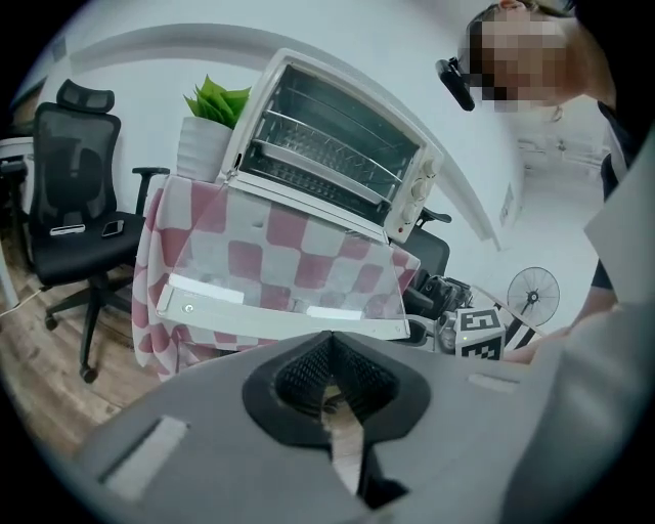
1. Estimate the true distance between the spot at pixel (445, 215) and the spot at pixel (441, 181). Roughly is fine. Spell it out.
thirty-seven centimetres
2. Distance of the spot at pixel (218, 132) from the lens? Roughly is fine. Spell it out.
seventeen centimetres
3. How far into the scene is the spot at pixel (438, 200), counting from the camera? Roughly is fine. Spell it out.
one hundred eight centimetres
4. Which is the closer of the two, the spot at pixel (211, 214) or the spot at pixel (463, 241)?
the spot at pixel (211, 214)
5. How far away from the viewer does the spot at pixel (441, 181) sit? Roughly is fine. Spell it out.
one hundred one centimetres
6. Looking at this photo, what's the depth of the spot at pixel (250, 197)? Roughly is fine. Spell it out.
twenty-two centimetres
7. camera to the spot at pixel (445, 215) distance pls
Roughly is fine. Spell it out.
eighty-nine centimetres
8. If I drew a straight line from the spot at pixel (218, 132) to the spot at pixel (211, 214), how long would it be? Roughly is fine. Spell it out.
thirteen centimetres
